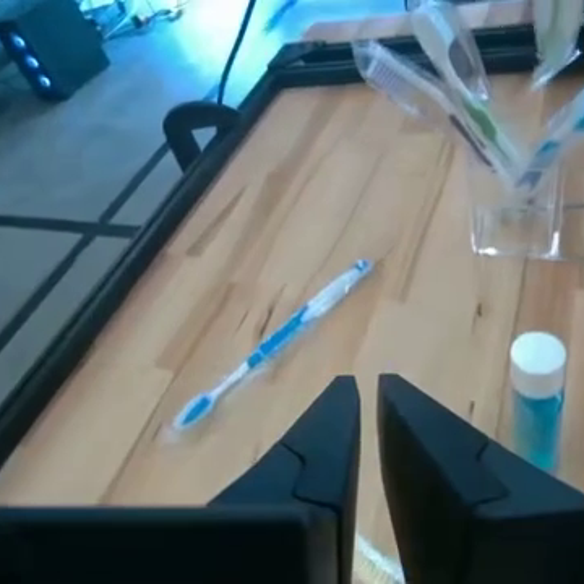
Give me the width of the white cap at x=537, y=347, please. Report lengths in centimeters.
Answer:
2.1 cm
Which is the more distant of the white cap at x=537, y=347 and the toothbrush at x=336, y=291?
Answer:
the toothbrush
